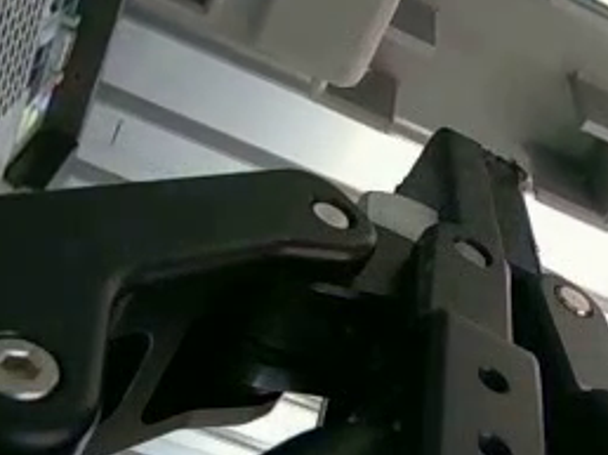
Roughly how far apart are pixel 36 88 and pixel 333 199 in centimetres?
25.5

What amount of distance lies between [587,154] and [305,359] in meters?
0.290

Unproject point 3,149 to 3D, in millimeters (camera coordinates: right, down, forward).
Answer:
(-105, -27, 340)

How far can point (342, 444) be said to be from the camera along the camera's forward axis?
86 mm

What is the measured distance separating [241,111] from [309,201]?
0.281 meters

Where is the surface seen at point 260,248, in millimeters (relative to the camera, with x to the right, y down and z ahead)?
(-4, 2, 101)

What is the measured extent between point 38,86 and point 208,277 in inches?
10.68

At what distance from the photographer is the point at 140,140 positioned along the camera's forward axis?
40.3 centimetres

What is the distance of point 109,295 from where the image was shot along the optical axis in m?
0.086

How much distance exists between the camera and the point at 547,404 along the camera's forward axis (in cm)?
10.6

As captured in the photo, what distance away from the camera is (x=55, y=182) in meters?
0.374

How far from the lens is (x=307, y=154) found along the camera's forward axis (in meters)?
0.397

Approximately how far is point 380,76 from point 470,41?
3.7 centimetres

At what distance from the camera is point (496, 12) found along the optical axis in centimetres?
34.6

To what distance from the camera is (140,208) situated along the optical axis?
99 millimetres

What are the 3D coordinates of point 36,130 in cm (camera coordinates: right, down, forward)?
(-10.3, -3.8, 37.5)

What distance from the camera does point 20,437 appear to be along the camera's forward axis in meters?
0.068

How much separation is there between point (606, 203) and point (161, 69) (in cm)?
18.5
